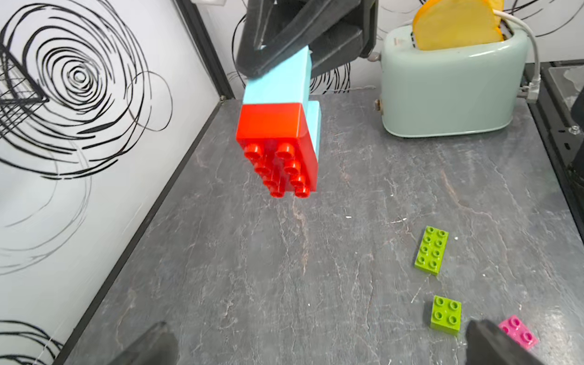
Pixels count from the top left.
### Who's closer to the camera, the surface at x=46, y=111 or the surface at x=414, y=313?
The surface at x=414, y=313

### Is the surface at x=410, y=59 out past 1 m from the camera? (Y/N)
N

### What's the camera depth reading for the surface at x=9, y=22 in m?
~0.460 m

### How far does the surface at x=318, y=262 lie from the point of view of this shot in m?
~0.482 m

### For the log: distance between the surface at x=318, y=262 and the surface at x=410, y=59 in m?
~0.330 m

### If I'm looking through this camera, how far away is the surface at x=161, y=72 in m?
~0.708 m

